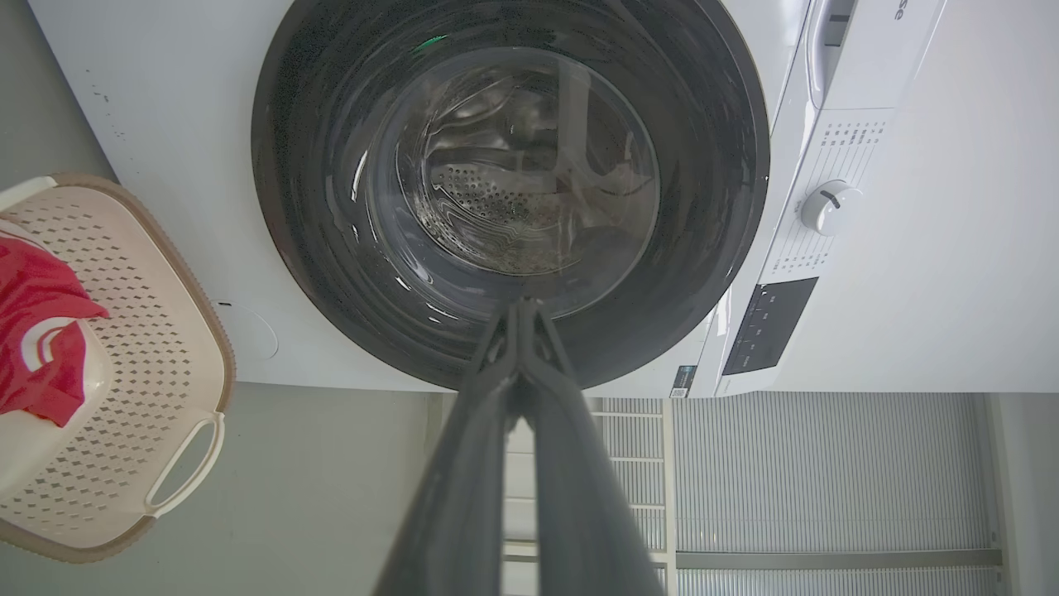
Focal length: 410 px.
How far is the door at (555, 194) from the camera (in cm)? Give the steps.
Real size: about 49.2 cm
Opposite edges: (258, 194), (764, 194)
Size in pixels = 764 - 258 = 506 px
Depth = focal length * real size / size in pixels = 410 * 49.2 / 506 = 39.9 cm
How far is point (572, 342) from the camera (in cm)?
49.8
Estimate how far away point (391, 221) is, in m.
0.472
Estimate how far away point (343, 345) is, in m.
0.557
